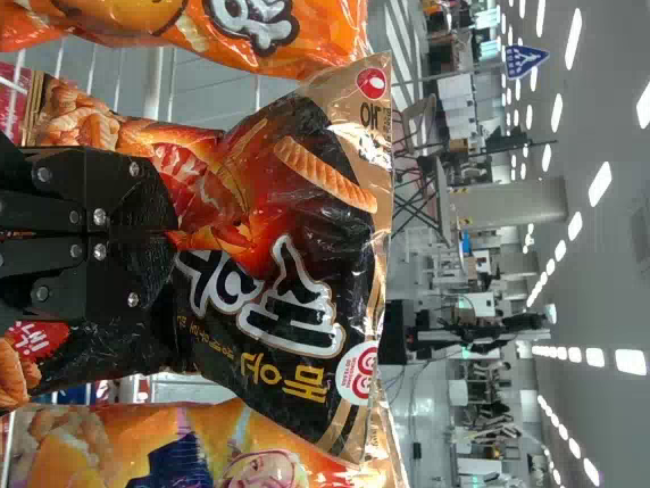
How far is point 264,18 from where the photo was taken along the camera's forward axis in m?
0.262

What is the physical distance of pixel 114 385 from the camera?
0.986 ft

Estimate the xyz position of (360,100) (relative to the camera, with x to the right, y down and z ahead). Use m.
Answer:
(0.014, -0.057, 0.175)

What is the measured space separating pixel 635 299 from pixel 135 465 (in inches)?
195.70

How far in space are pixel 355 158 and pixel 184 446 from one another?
0.172 m

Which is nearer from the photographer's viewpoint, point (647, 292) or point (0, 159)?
point (0, 159)

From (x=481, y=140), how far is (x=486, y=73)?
3.117 feet

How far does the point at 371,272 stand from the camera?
0.533 feet

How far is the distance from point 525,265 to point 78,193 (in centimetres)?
636.2

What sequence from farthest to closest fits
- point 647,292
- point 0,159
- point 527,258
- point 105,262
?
point 527,258, point 647,292, point 105,262, point 0,159

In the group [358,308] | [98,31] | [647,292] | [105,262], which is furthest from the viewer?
[647,292]

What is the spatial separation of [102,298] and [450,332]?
457.8 cm

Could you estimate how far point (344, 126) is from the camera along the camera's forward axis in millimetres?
172

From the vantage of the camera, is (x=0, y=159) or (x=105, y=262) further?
(x=105, y=262)

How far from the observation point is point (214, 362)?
0.179 meters

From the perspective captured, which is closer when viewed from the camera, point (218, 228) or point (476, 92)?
point (218, 228)

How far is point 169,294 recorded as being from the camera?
18.7cm

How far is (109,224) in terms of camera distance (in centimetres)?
14.5

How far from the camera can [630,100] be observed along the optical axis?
3.993 metres

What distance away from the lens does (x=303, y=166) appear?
0.168 metres

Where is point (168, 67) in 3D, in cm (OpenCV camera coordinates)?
(-12.5, -14.1, 35.4)

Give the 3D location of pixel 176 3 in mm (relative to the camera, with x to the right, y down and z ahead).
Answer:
(-84, -136, 248)

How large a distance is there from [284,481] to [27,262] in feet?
0.535
